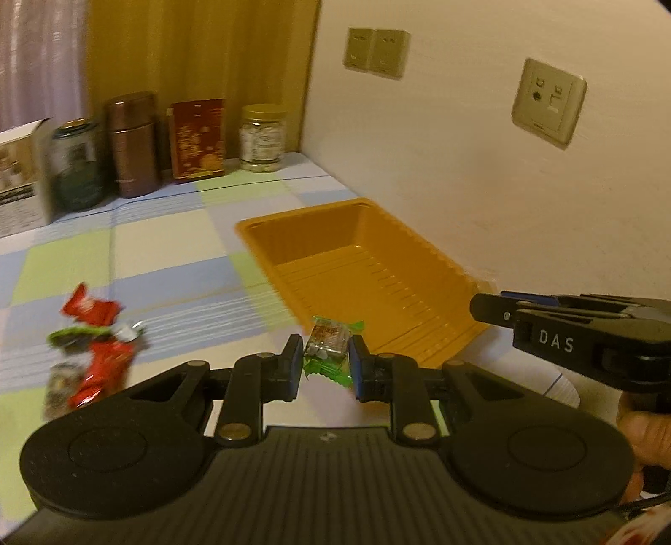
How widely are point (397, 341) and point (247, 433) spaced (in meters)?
0.30

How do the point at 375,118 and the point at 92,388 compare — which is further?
the point at 375,118

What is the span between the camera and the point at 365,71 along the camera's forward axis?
1.660 feet

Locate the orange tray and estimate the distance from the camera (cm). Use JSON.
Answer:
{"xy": [370, 268], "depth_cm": 44.4}

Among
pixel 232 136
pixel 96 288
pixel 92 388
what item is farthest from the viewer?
pixel 232 136

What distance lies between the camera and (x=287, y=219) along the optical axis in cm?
39.8

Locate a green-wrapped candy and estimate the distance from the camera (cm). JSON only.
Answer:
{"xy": [328, 343], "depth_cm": 15.0}

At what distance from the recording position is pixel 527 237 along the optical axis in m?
0.35

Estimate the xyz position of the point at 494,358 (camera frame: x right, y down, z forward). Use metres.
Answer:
(0.194, 0.106, 0.342)

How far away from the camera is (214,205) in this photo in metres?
0.52

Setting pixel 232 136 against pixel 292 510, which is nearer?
pixel 292 510

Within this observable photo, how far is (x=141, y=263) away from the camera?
0.38m

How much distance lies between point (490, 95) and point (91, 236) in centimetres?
63.5

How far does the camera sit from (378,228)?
1.473ft

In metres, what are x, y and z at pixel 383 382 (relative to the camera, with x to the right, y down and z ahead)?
(0.016, 0.036, 0.098)

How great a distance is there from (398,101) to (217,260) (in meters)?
0.38

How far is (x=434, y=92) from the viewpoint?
1.325 ft

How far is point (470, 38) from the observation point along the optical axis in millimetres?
315

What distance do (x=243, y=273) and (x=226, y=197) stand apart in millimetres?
218
